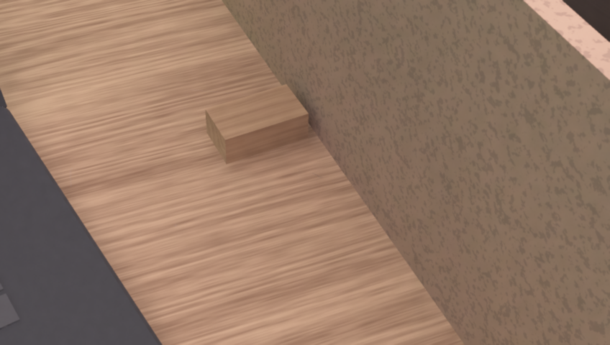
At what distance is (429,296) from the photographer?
1.416ft

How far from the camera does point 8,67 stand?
1.777 ft

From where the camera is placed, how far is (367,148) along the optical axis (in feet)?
1.469

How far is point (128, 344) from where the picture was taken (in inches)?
15.61

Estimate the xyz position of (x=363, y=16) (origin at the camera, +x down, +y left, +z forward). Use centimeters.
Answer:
(-6.5, -2.5, 41.0)

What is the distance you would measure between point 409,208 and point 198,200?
0.353ft

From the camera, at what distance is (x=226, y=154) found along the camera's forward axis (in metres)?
0.485

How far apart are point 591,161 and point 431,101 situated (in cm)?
9.5

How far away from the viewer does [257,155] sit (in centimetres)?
49.4

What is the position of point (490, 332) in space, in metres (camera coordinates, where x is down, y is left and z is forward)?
(0.063, -0.074, 0.387)

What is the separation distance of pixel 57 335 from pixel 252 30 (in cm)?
22.4

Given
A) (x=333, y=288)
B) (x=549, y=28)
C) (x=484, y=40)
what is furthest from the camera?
(x=333, y=288)

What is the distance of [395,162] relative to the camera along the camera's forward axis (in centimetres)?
42.4

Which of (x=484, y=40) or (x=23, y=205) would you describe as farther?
(x=23, y=205)

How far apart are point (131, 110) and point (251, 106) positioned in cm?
6.8

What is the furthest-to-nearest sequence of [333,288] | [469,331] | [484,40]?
1. [333,288]
2. [469,331]
3. [484,40]

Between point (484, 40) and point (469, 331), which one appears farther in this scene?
point (469, 331)

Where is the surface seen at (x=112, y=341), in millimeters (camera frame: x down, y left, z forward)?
(69, 78, 398)

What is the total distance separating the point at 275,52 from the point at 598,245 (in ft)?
0.873

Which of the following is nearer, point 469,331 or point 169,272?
point 469,331

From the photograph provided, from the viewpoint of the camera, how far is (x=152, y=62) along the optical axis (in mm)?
547

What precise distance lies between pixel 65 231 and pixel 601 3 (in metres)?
0.265

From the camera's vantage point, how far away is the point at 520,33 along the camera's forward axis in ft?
1.003
